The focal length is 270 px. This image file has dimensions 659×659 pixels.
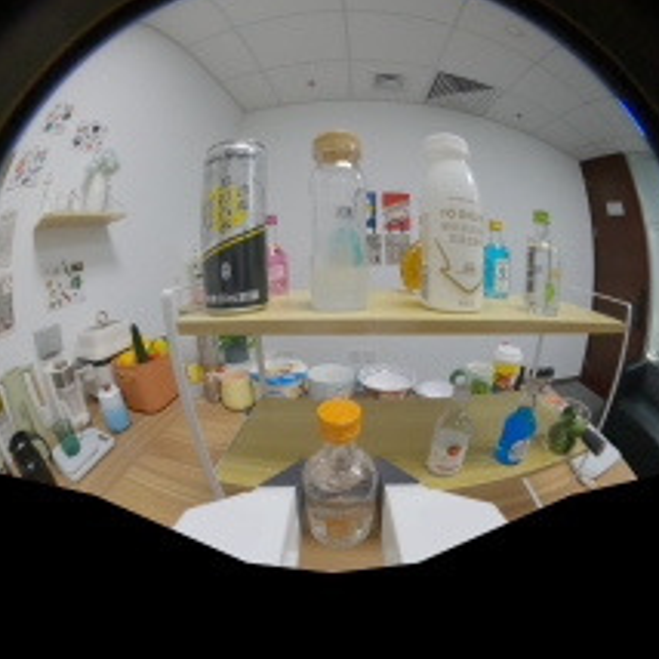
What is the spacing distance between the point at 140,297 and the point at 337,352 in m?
1.478

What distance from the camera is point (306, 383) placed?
656mm

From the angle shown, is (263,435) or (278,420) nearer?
(263,435)

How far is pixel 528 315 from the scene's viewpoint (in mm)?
179

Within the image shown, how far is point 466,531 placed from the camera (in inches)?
2.03

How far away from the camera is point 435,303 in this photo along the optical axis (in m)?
0.192

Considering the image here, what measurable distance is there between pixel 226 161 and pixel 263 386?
33.4 cm

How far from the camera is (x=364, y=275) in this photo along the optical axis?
0.196m

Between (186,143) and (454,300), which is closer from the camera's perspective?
(454,300)

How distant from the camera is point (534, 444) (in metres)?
0.239

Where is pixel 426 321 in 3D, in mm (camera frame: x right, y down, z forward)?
(65, -5, 172)

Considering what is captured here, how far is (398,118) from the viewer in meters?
1.601

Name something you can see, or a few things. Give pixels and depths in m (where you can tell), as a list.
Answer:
- two-level wooden shelf (281, 312)
- small clear bottle (451, 438)
- orange pot (146, 383): 0.569 m
- dark door (620, 247)
- rack (278, 438): 0.310 m
- white bottle (454, 223): 0.168 m

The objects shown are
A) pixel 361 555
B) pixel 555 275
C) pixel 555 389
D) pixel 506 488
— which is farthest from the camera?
pixel 555 389

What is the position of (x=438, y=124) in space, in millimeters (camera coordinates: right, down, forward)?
(891, -1691, 1574)

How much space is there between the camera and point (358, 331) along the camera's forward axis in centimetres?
17.7

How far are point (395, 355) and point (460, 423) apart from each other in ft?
6.225

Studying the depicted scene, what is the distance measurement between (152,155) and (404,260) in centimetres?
132.2
